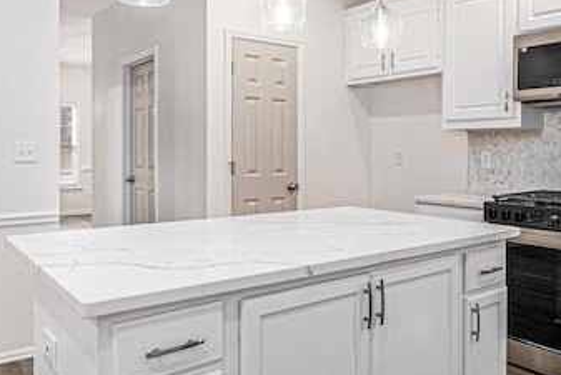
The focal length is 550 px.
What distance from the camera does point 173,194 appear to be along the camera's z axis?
14.7 feet

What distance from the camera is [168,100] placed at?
176 inches

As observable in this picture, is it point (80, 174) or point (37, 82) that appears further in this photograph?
point (80, 174)

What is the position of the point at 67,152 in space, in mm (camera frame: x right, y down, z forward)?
(-3680, -620, 9399)

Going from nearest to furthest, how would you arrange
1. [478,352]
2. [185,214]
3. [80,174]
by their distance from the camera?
[478,352]
[185,214]
[80,174]

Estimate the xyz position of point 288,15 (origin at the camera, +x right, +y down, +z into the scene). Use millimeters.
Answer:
(32, -663, 2061)

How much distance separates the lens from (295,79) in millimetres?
4306

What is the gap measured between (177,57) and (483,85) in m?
2.33

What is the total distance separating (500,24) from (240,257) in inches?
104

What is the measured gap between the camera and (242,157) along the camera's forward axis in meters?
4.07

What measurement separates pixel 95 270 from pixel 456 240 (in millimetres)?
1186

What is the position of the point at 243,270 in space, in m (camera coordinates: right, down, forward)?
(-0.10, 0.22, 1.46)

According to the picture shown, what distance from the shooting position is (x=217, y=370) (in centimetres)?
140

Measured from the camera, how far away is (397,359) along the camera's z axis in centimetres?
179

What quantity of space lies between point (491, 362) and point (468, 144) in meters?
2.21

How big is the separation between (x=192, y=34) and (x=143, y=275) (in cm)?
304

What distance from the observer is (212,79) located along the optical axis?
3.89 metres

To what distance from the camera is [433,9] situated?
12.5 feet

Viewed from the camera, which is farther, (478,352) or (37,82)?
(37,82)

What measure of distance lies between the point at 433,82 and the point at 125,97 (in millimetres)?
3131

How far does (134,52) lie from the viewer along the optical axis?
17.1 feet

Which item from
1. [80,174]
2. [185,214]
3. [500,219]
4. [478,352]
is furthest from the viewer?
[80,174]

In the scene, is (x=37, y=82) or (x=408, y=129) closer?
(x=37, y=82)
